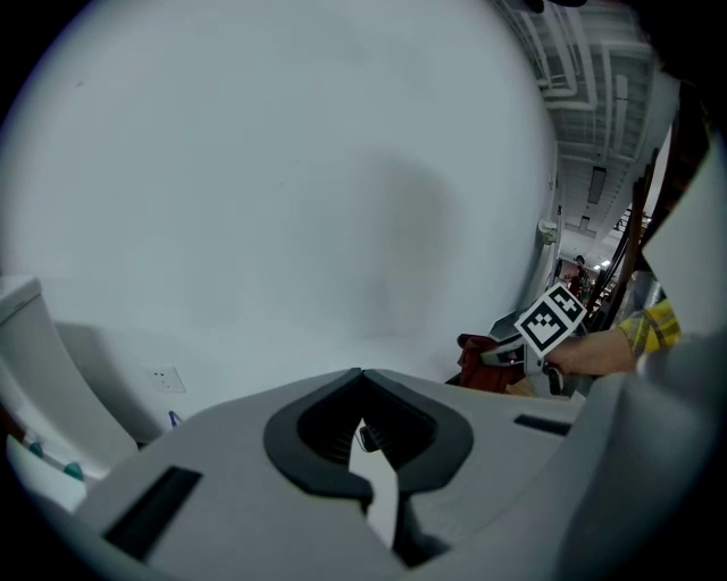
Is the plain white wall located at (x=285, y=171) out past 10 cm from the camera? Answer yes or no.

yes

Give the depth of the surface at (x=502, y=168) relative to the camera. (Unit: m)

0.484 m

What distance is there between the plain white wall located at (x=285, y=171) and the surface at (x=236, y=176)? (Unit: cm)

7.5 cm

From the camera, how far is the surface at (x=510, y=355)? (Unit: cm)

22.6 cm

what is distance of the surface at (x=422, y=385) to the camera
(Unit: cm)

8.3 cm

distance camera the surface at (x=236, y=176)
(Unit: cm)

19.4 cm

